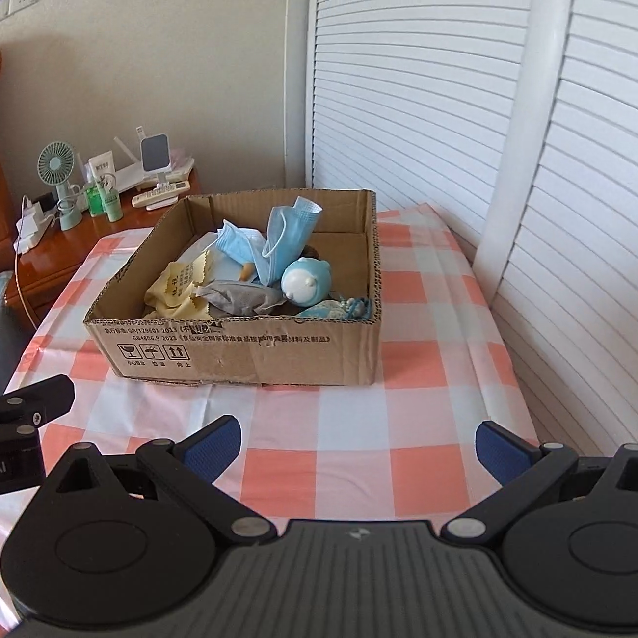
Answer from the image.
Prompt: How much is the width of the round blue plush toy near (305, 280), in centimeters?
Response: Just about 4.7 cm.

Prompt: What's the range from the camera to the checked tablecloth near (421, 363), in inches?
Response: Somewhere near 13.1 in.

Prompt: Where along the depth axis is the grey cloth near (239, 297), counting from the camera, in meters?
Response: About 0.310 m.

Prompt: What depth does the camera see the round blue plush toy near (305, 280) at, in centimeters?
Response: The round blue plush toy near (305, 280) sits about 32.2 cm away.

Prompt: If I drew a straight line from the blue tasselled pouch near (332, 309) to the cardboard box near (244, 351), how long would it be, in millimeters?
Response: About 90 mm, straight-line.

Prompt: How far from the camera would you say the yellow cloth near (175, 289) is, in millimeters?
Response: 347 mm or so.

